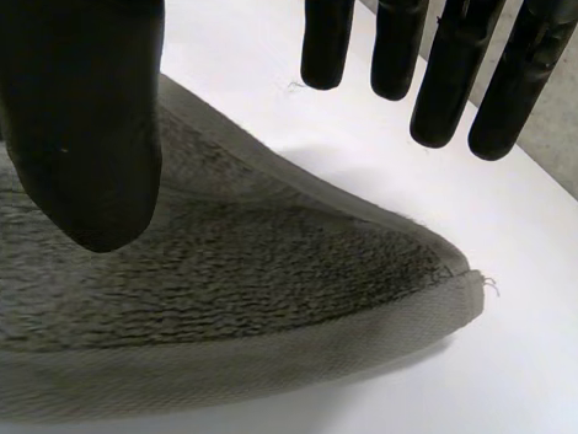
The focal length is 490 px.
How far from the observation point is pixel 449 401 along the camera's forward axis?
0.237 metres

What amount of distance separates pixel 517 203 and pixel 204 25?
29.2 centimetres

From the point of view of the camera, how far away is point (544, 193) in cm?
43.9

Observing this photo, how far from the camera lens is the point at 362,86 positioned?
408 millimetres

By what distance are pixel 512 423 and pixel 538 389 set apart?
0.120 feet

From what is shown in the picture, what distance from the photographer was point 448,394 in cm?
24.0

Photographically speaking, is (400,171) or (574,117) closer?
(400,171)

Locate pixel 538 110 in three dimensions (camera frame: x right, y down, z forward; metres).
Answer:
(0.256, -0.110, 0.477)

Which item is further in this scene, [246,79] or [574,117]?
[574,117]

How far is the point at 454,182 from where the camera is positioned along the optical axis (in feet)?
1.244

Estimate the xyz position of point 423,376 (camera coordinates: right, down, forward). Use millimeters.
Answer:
(68, 80, 240)

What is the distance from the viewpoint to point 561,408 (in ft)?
0.880

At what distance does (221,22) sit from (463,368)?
0.971 feet

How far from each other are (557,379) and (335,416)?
6.44 inches

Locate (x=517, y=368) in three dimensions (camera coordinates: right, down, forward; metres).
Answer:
(0.133, 0.088, 0.275)

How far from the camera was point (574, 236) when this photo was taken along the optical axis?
41.1 centimetres

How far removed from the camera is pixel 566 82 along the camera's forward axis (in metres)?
0.456

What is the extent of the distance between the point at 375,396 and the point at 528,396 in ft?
0.348

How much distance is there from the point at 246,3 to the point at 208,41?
3.15 inches

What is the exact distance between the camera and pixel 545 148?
0.480m
